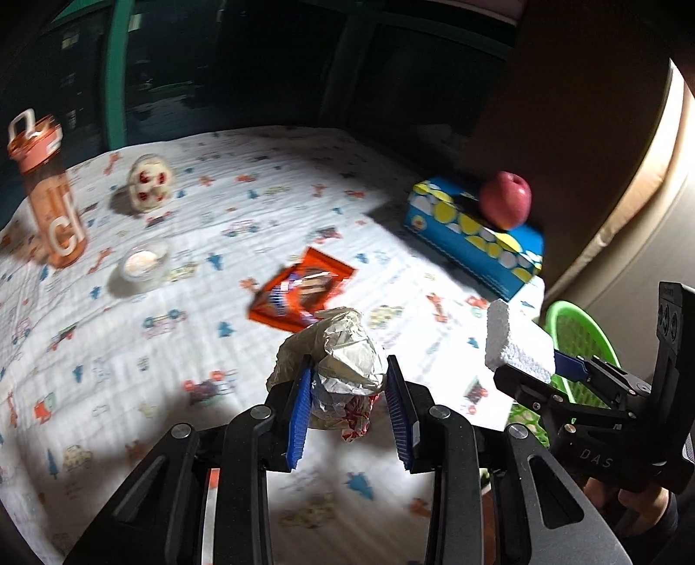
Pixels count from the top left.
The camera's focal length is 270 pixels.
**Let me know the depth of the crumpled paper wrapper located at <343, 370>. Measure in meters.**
0.106 m

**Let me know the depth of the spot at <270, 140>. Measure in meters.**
0.550 m

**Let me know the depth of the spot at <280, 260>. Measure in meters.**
0.324 m

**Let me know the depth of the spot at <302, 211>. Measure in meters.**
0.400 m

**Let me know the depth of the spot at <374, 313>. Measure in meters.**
0.306 m

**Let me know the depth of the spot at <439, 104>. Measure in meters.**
0.523 m

